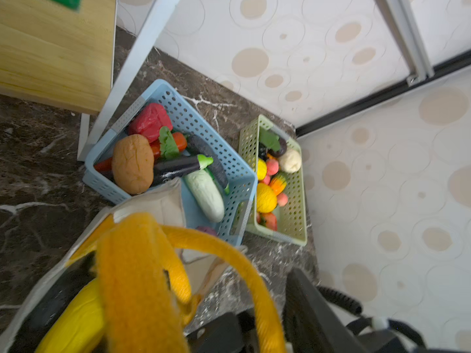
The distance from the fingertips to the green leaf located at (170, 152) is 360mm.
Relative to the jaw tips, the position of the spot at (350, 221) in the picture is higher.
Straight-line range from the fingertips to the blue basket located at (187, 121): 397mm.
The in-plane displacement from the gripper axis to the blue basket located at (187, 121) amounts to 77mm left and 55mm down.
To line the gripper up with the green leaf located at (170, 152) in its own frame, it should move 107mm left and 97mm down.
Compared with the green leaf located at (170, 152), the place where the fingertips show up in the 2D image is lower.
